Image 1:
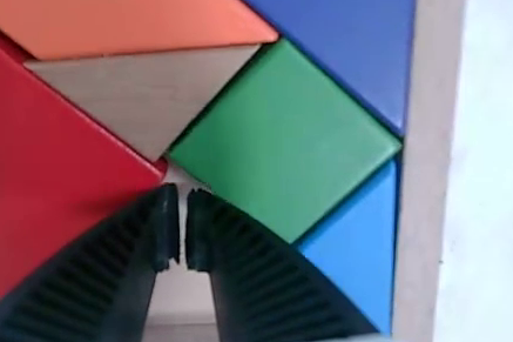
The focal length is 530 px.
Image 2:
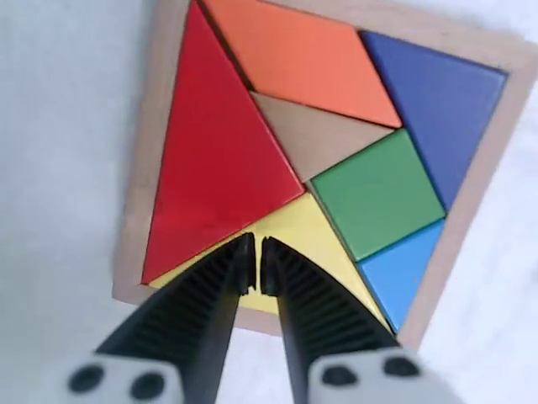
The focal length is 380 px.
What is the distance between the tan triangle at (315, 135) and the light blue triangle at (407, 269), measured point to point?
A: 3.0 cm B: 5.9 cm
B
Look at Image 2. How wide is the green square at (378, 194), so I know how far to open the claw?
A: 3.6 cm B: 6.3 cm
A
